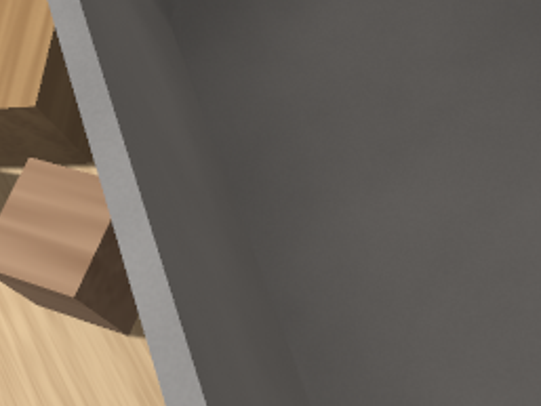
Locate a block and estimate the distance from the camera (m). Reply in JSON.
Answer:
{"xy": [62, 247], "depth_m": 0.223}

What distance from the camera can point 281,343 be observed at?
21.6 centimetres

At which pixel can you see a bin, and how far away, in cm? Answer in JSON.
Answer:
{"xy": [495, 158], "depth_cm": 22.8}

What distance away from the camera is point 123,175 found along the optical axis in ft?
0.518

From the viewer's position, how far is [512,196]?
0.731ft

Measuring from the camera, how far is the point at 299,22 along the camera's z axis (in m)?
0.261

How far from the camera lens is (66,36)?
0.569ft

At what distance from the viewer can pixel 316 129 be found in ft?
0.805
